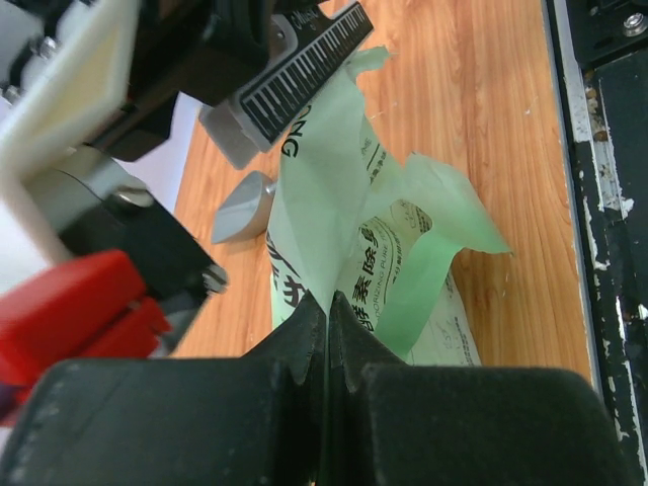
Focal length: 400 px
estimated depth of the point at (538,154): 11.0 inches.
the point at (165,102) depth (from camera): 4.4 inches.
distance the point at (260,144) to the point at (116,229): 2.4 inches.
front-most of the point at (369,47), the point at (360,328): The point at (360,328).
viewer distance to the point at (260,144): 4.7 inches.
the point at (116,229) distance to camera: 2.7 inches.
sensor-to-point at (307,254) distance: 5.4 inches.
